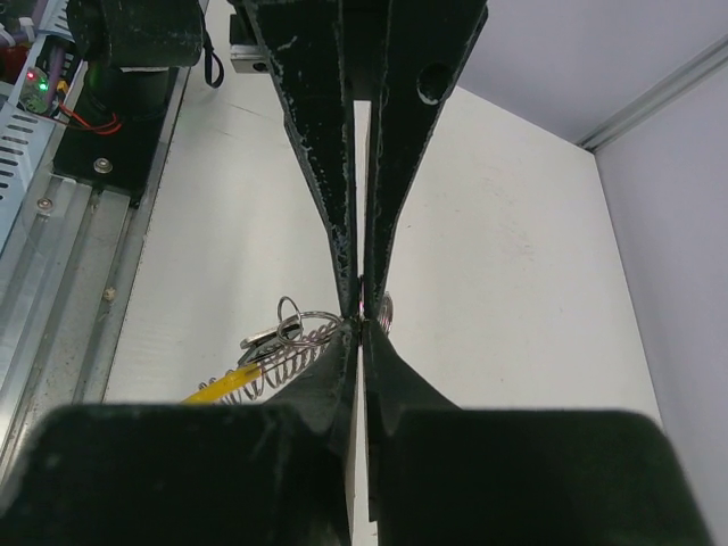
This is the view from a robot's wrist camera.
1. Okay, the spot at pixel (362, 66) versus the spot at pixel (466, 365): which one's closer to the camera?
spot at pixel (362, 66)
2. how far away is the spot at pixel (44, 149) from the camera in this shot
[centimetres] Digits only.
36.7
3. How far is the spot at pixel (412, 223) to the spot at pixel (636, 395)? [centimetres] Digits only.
41.2
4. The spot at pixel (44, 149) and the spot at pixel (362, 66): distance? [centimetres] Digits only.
37.9
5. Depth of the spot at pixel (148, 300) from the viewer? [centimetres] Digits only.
35.9
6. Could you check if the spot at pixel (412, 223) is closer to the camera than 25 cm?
nope
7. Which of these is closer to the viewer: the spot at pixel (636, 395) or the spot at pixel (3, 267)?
spot at pixel (3, 267)
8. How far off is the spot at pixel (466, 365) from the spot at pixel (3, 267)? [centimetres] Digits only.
43.0
